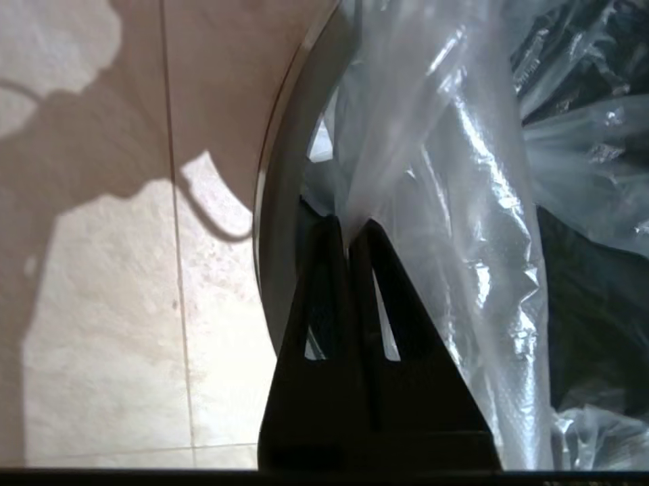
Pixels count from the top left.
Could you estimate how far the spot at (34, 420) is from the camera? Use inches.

18

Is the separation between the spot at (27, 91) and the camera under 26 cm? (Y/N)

N

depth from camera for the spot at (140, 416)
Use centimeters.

49

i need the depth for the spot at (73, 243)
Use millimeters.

411

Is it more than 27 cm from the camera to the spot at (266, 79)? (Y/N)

Y

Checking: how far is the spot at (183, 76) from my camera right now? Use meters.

0.39

